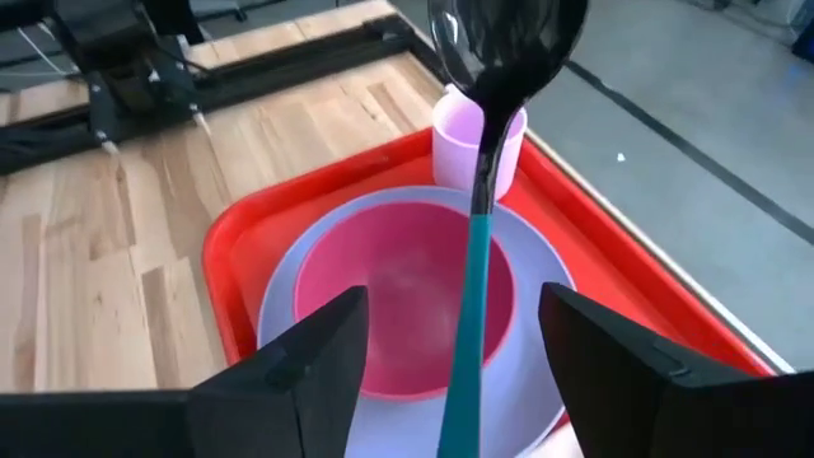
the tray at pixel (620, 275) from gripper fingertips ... 322 millimetres
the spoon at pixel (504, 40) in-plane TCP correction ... right 12 millimetres and up 64 millimetres
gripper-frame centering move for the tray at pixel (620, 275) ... right 179 millimetres and down 116 millimetres
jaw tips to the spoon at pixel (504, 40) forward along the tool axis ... 16 millimetres
